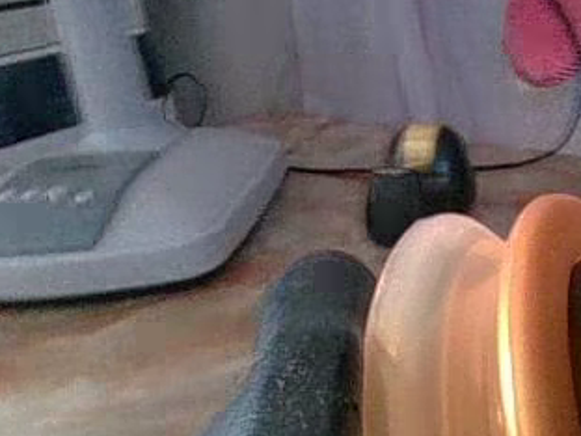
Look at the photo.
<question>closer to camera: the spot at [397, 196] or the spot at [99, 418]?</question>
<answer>spot at [99, 418]</answer>
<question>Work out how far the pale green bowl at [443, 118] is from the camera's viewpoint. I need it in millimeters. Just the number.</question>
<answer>not in view</answer>
